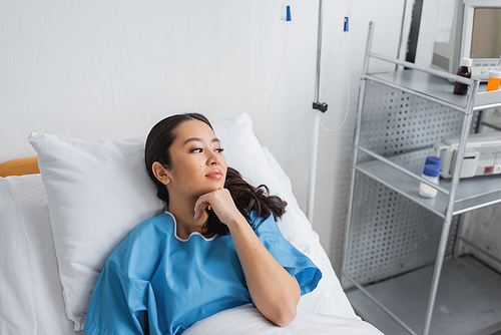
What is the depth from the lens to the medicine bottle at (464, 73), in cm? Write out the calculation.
Edge pixels: (466, 57), (459, 95)
Real span across the line of sight ~ 13.0 cm
Span in pixels = sqrt((466 - 459)**2 + (95 - 57)**2) = 39 px
Focal length ~ 440 px
Distance from the camera = focal length * real span / span in pixels = 440 * 13.0 / 39 = 146.7 cm
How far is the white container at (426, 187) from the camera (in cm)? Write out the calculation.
Edge pixels: (432, 164), (426, 198)
Real span across the line of sight ~ 12.3 cm
Span in pixels = sqrt((432 - 426)**2 + (198 - 164)**2) = 35 px
Distance from the camera = focal length * real span / span in pixels = 440 * 12.3 / 35 = 154.6 cm
